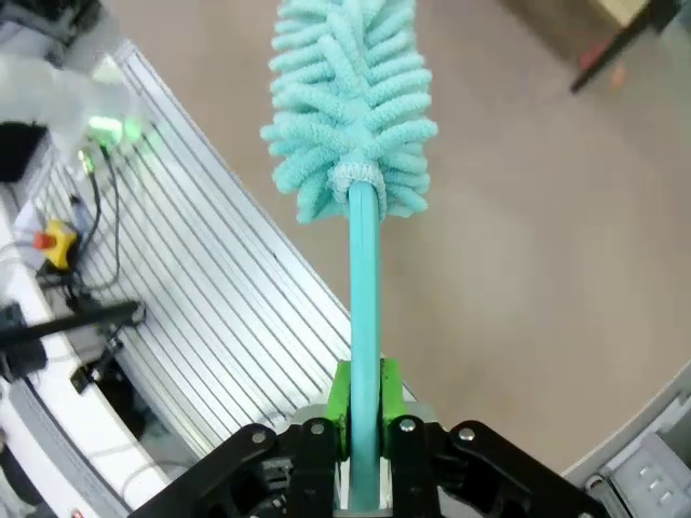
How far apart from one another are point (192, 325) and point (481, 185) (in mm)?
539

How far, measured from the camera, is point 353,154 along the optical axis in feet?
0.411

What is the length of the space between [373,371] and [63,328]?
0.478m

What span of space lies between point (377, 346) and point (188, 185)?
626 millimetres

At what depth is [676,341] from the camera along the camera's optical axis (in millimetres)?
387

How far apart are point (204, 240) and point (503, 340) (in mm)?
504

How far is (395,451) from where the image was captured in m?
0.092

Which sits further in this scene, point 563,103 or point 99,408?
point 99,408

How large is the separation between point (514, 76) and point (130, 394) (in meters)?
0.885

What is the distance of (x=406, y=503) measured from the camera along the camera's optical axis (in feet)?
0.248

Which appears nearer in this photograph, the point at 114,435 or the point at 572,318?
the point at 572,318

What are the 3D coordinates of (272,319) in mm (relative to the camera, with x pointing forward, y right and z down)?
(640, -118, 88)

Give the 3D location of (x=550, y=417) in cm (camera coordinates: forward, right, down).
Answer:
(43.2, 26.8, 19.5)

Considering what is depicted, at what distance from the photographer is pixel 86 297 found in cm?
71.2

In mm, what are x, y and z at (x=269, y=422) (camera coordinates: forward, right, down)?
(660, -134, 281)

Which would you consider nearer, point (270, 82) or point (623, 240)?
point (623, 240)

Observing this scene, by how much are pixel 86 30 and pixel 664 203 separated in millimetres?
2388

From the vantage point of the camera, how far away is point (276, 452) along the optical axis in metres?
0.098

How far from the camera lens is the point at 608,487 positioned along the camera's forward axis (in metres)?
1.126

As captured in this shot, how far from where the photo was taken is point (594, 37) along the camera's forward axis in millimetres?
371

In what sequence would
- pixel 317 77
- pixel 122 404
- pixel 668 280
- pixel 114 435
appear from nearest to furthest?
pixel 317 77 < pixel 668 280 < pixel 114 435 < pixel 122 404

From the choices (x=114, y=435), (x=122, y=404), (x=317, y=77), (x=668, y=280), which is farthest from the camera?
(x=122, y=404)

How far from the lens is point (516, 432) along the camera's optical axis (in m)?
0.443
